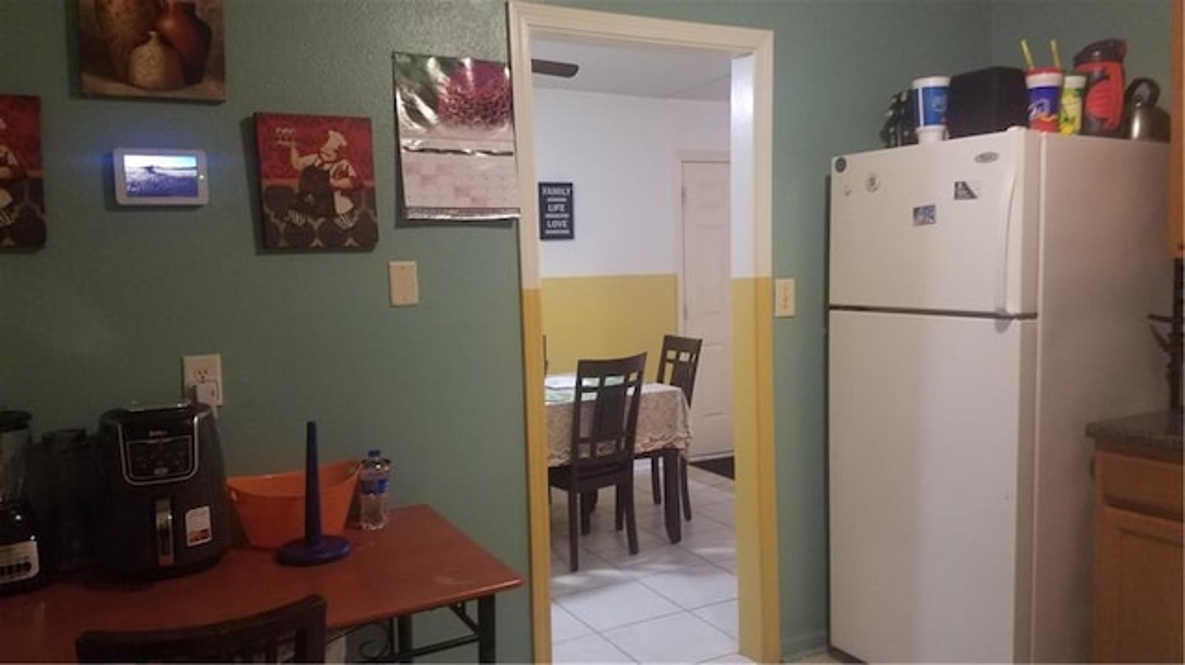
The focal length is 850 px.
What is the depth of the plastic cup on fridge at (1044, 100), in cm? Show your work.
Opposite edges: (1044, 67), (1044, 132)
Real size ≈ 17.4 cm
Apparent size = 132 - 67 = 65 px
Distance from the camera = focal length × real size / apparent size = 850 × 17.4 / 65 = 227.5 cm
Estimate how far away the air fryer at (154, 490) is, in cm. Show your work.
Opposite edges: (163, 404), (163, 577)
Real size ≈ 33.7 cm
Apparent size = 577 - 404 = 173 px
Distance from the camera = focal length × real size / apparent size = 850 × 33.7 / 173 = 165.6 cm
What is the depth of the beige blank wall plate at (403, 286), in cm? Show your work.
Opposite edges: (402, 260), (405, 306)
Real size ≈ 11.6 cm
Apparent size = √((405 - 402)² + (306 - 260)²) = 46 px
Distance from the camera = focal length × real size / apparent size = 850 × 11.6 / 46 = 214.3 cm
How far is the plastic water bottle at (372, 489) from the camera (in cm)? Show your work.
Opposite edges: (377, 449), (370, 530)
Real size ≈ 19.1 cm
Apparent size = √((377 - 370)² + (530 - 449)²) = 81 px
Distance from the camera = focal length × real size / apparent size = 850 × 19.1 / 81 = 200.4 cm
